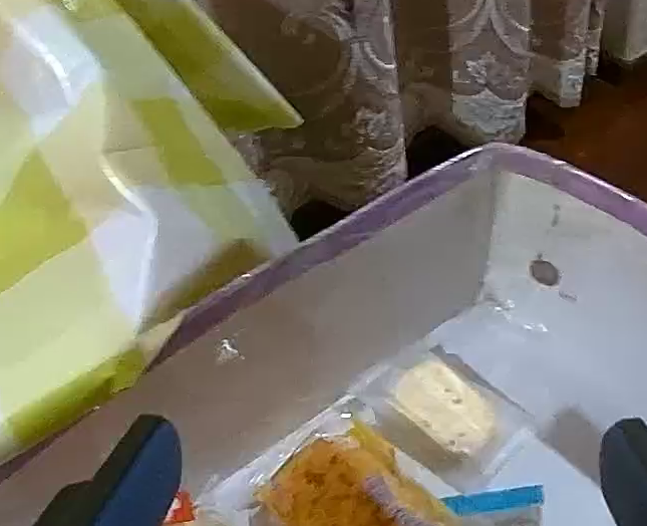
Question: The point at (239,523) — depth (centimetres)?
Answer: 29.0

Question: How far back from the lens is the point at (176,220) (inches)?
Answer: 9.3

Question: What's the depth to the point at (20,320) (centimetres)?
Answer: 21.3

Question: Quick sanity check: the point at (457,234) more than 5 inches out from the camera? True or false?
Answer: True

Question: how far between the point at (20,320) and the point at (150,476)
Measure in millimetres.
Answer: 139

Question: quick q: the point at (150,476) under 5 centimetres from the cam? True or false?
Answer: False

